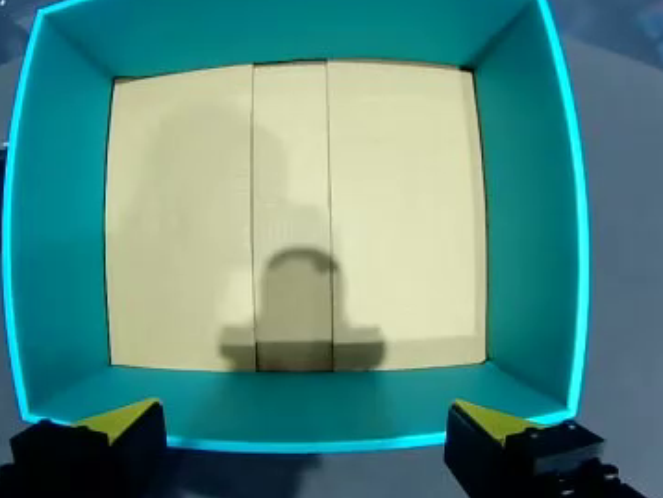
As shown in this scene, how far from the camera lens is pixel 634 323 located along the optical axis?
35.5 cm

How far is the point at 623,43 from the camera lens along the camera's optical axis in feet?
1.196

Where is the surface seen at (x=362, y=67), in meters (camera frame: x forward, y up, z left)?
(0.336, 0.168, -0.029)

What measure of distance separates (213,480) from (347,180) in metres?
0.314

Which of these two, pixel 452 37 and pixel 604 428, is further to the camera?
pixel 604 428

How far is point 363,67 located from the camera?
336 mm

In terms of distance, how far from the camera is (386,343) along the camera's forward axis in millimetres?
333

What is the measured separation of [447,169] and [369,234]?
9.4 cm

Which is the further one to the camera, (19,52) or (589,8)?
(589,8)

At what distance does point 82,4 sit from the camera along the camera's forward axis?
196 mm

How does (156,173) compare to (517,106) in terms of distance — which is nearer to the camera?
(517,106)

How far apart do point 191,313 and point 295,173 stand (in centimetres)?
15.2

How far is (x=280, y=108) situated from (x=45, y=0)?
0.373 meters

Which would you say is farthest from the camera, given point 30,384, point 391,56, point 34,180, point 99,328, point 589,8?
point 589,8

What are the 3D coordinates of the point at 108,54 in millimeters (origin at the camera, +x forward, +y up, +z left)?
(273, 173, 193)

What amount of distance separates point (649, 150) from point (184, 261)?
21.53 inches

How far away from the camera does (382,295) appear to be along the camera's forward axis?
335 mm

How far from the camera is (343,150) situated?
33.5cm

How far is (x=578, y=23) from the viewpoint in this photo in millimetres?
360

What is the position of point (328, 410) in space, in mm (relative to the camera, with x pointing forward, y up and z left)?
(242, -105, 2)

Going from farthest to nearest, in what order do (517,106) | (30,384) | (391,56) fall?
(391,56), (517,106), (30,384)

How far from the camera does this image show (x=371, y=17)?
0.267 m

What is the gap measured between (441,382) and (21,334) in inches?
12.24
